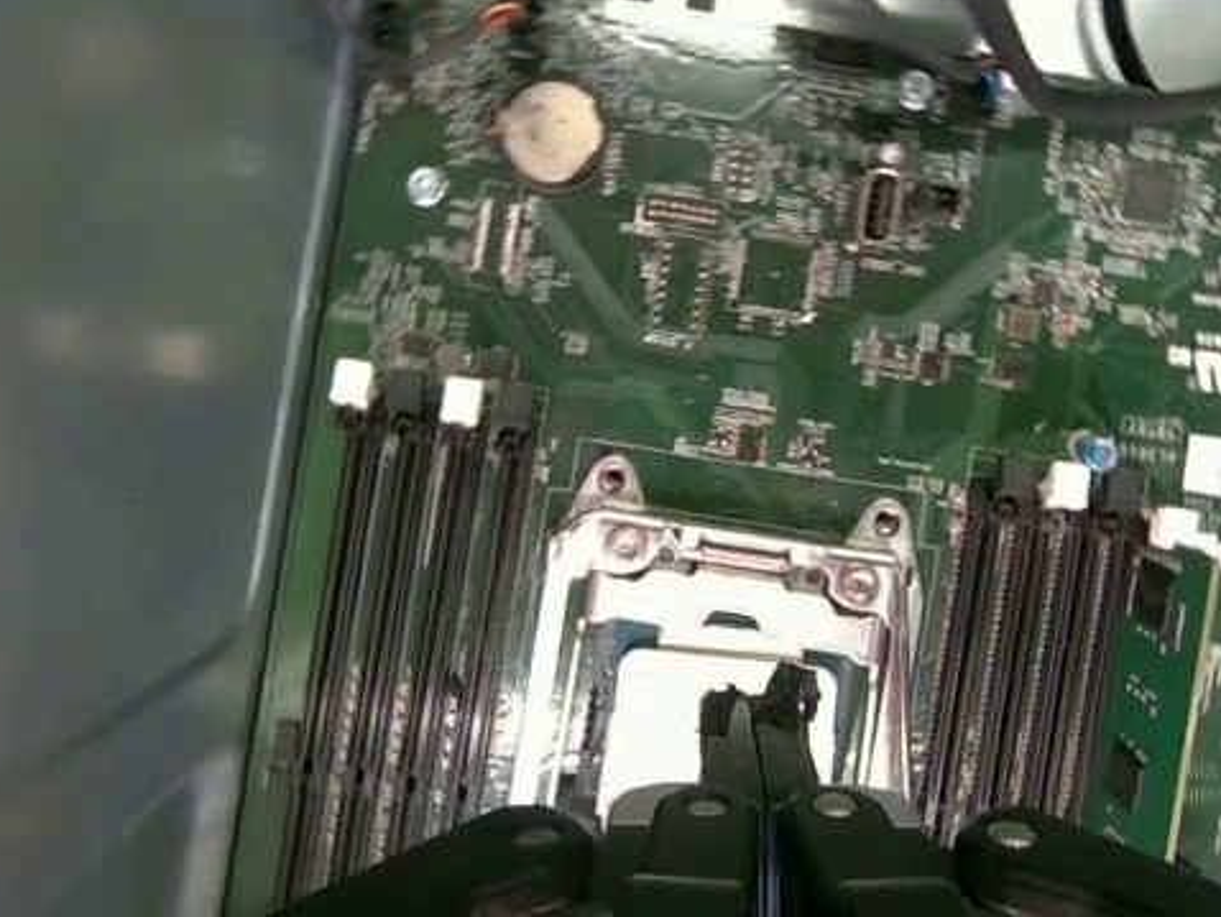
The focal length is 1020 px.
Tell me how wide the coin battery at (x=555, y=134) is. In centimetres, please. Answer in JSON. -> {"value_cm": 2.0}
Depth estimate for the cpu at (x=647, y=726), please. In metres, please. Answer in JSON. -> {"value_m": 0.197}
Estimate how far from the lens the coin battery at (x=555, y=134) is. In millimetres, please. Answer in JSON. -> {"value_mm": 202}
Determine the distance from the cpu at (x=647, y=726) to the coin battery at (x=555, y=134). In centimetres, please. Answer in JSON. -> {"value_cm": 11.8}
